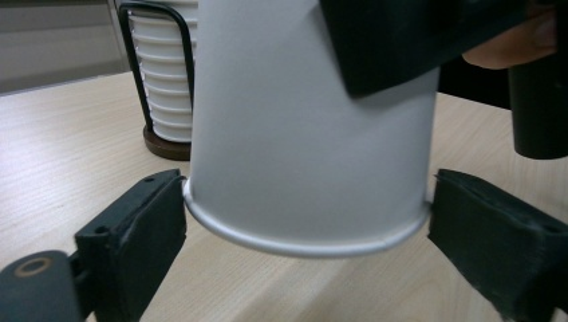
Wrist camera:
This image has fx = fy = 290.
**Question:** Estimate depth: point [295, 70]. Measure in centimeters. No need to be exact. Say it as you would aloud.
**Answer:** Six centimetres.

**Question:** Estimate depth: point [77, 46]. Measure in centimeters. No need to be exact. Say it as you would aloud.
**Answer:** One hundred thirty-three centimetres.

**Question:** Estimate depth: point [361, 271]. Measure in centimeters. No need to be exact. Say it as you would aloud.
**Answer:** Eighteen centimetres.

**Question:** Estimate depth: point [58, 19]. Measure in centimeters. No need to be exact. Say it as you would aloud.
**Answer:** One hundred twenty-three centimetres.

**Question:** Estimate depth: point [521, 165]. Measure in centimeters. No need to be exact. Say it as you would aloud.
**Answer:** Twenty-eight centimetres.

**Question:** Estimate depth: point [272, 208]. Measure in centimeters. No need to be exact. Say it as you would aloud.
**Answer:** Eight centimetres.

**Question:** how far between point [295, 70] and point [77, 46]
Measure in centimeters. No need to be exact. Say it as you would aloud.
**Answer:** One hundred sixty-seven centimetres.

